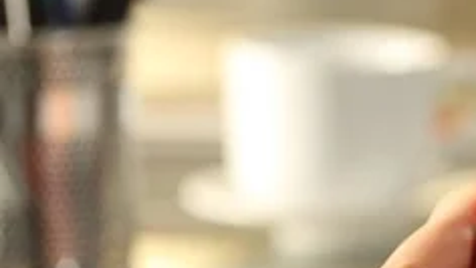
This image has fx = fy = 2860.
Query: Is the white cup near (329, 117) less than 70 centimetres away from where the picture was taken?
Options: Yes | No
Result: No
